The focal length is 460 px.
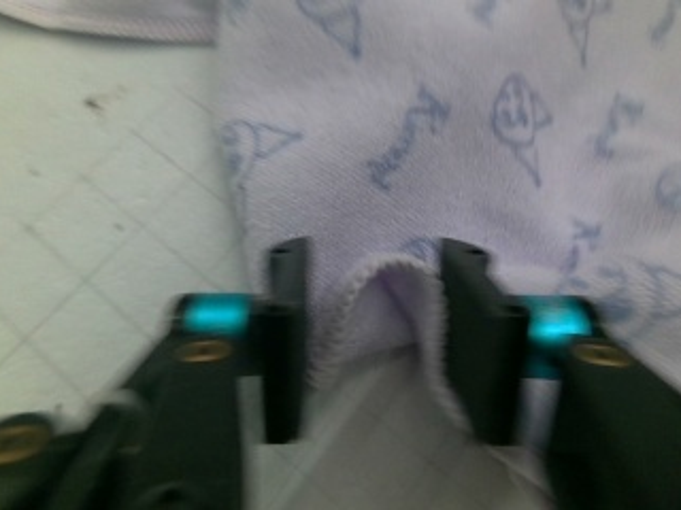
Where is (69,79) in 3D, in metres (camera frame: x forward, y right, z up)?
(0.141, -0.084, 0.055)

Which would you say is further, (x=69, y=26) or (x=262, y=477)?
(x=69, y=26)

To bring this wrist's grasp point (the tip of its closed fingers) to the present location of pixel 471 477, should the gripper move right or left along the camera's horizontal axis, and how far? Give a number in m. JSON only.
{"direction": "right", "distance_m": 0.023}

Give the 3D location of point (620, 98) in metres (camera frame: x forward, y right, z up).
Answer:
(0.157, 0.095, 0.053)

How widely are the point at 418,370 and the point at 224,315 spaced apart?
43 mm

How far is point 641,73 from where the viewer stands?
16.3 cm

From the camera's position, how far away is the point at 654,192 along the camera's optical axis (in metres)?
0.136

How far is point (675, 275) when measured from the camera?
0.116 meters

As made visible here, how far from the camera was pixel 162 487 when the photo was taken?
48mm

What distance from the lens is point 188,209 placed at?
0.127m

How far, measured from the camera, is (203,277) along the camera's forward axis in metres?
0.119

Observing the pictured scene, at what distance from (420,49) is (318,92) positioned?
1.62 inches

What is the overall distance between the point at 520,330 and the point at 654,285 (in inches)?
2.42

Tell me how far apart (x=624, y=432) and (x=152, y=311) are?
10.2 centimetres

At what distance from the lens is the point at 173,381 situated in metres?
0.064

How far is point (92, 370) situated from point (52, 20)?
0.118 metres

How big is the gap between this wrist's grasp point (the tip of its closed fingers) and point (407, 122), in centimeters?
5.3

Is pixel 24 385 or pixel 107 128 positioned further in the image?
pixel 107 128

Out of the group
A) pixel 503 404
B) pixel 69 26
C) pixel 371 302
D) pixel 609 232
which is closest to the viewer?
pixel 503 404

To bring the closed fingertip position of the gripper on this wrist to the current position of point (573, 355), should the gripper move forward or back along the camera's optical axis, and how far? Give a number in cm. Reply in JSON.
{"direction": "back", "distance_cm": 4.4}

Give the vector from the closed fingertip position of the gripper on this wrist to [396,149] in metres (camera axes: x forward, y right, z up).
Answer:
(0.014, 0.008, 0.037)

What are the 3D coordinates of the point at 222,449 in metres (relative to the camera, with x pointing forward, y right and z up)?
(0.053, -0.014, -0.022)

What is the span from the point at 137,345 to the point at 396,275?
6.6 centimetres

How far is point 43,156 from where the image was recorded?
0.131 meters

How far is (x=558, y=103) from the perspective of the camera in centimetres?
15.2

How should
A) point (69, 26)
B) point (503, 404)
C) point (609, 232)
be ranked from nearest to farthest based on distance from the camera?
point (503, 404) → point (609, 232) → point (69, 26)

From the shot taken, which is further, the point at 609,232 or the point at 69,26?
the point at 69,26
